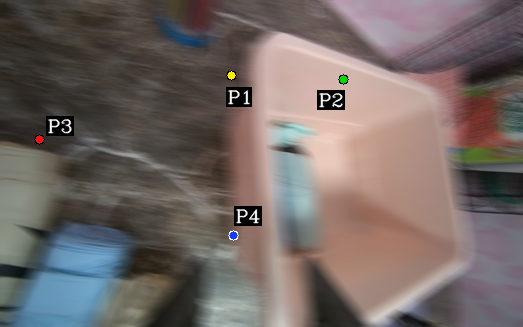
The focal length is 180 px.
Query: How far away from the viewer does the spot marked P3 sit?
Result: about 178 mm
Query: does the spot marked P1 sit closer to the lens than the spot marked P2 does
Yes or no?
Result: no
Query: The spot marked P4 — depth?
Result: about 234 mm
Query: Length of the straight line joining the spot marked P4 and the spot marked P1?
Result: about 216 mm
